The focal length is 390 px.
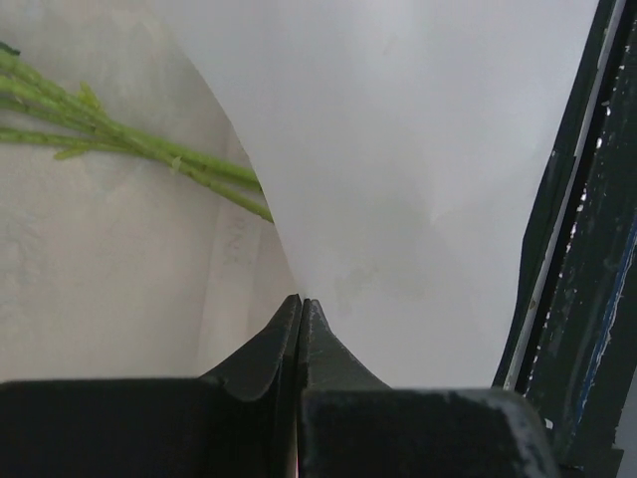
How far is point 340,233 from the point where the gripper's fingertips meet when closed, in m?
0.085

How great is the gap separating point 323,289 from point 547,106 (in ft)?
0.651

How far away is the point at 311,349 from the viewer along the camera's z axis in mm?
93

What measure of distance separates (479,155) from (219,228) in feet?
0.553

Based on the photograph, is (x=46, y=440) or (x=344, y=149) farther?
(x=344, y=149)

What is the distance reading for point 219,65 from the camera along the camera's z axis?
0.197 meters

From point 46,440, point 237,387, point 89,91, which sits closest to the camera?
point 46,440

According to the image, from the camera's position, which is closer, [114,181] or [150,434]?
[150,434]

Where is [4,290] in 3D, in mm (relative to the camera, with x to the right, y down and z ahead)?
(-150, 22, 179)

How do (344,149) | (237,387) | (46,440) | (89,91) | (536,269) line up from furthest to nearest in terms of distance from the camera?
(536,269), (344,149), (89,91), (237,387), (46,440)

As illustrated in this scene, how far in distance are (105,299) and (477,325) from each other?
22.6 centimetres

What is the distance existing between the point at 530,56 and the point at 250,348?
0.270 metres

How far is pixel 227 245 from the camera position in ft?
0.688

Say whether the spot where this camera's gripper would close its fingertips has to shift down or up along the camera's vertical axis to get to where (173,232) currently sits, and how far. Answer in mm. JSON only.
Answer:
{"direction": "up", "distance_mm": 29}

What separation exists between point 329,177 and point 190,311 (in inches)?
4.17

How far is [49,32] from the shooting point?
6.80 inches

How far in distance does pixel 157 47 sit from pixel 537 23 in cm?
23.8

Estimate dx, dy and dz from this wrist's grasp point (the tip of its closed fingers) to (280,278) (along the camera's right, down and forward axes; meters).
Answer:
(-0.017, -0.004, 0.073)

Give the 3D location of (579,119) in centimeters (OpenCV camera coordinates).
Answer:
(18.8, -9.1, 28.4)

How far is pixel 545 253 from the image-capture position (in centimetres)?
28.9

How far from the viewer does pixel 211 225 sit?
206 millimetres

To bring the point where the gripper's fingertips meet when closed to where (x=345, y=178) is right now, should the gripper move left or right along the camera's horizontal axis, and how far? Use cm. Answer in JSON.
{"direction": "right", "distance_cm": 2.0}

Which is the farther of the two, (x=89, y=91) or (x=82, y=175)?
(x=82, y=175)

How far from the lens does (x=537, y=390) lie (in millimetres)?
298

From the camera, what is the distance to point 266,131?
0.684 feet

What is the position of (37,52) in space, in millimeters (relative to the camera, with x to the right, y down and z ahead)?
(-129, -85, 172)

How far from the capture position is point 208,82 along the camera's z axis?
0.197 metres
